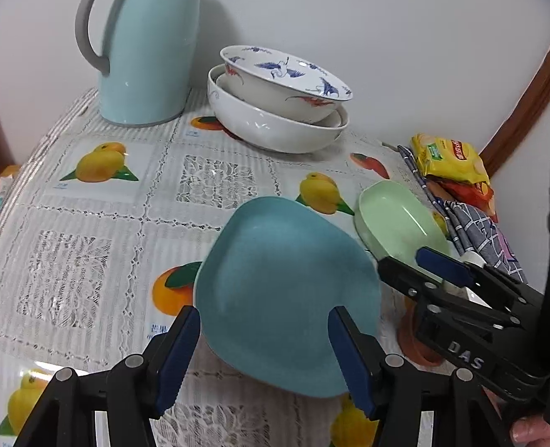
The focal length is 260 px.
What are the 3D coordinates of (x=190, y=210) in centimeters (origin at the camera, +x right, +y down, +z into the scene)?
(-7.5, -1.2, 21.9)

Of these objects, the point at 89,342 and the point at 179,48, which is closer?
the point at 89,342

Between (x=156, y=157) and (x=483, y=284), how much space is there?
1.071 ft

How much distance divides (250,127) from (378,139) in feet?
1.212

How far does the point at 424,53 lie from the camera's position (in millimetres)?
360

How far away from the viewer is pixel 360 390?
6.7 cm

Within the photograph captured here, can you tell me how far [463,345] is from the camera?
0.085m

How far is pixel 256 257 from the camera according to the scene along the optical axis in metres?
0.198

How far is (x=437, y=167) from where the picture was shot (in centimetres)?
42.1

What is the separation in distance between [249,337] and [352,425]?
0.114 meters

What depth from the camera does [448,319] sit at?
0.323 feet

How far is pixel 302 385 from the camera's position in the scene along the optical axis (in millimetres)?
141

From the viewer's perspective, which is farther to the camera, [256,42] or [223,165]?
[256,42]

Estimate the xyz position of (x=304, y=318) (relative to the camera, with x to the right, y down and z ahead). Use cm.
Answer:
(2.3, 7.2, 18.6)

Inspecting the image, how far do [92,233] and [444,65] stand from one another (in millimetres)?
646

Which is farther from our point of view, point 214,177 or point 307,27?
point 307,27

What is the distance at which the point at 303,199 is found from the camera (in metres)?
0.272

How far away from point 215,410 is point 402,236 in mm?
294

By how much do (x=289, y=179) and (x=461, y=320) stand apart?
0.227 m

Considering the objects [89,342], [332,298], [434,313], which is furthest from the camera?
[332,298]

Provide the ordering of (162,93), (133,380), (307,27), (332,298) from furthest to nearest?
(307,27) → (162,93) → (332,298) → (133,380)

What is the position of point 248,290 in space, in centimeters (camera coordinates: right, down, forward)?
(-1.9, 4.8, 18.2)

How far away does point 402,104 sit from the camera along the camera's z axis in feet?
1.488
